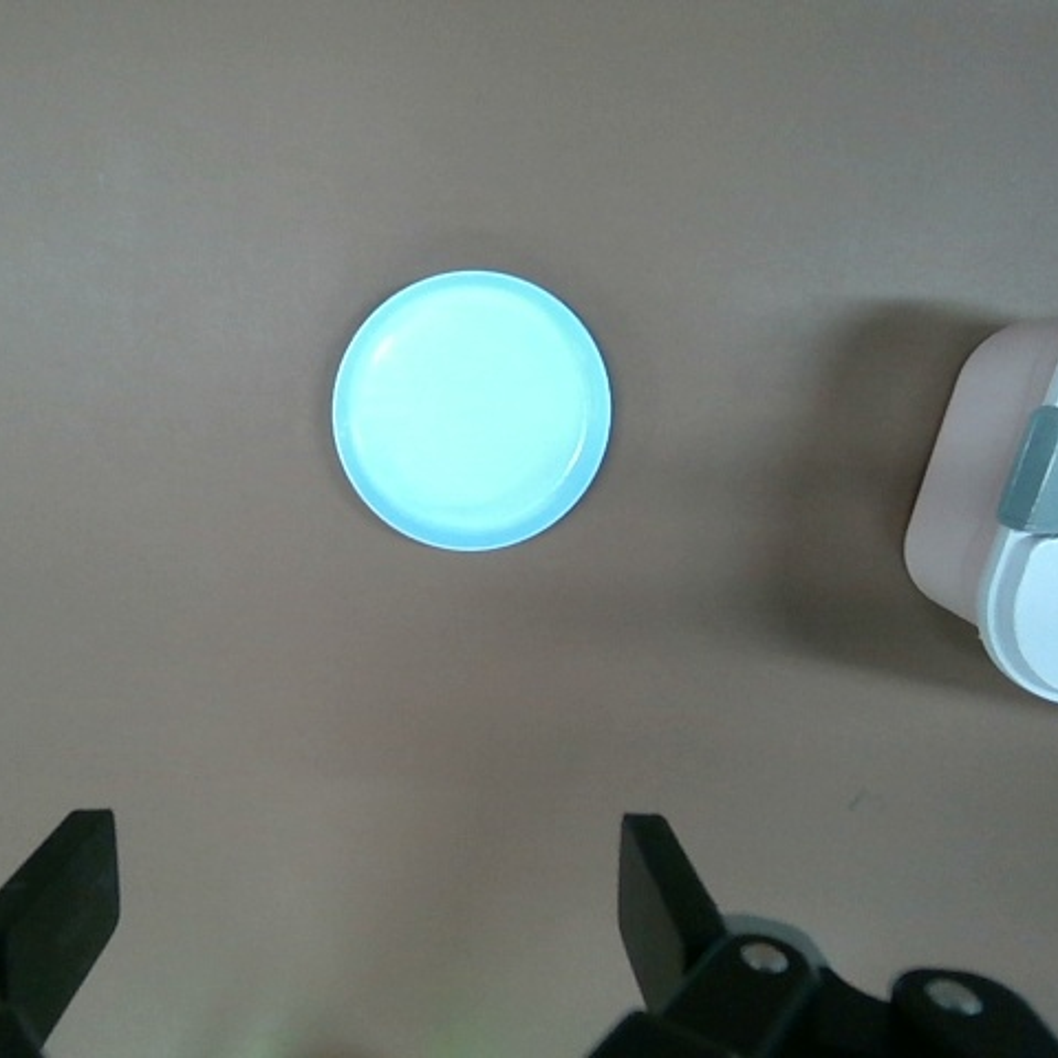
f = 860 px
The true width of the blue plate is 18.8cm.
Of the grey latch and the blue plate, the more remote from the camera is the blue plate.
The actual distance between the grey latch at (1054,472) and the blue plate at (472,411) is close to 32.9cm.
